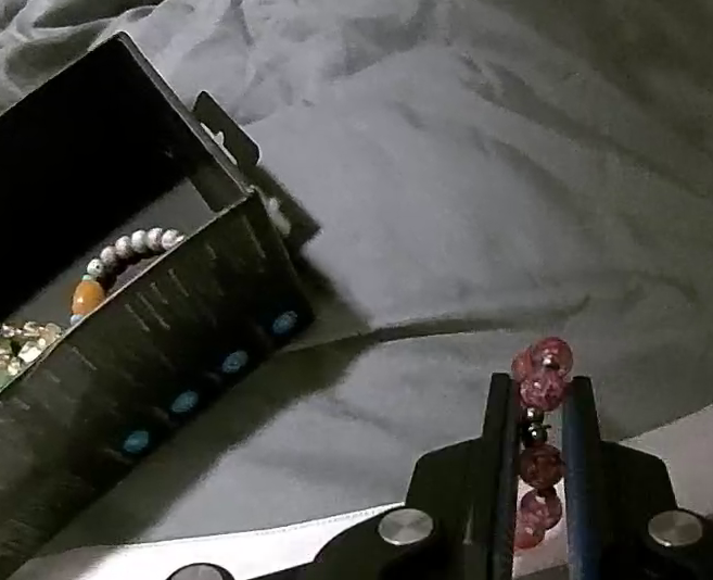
### Can you see a grey duvet?
yes

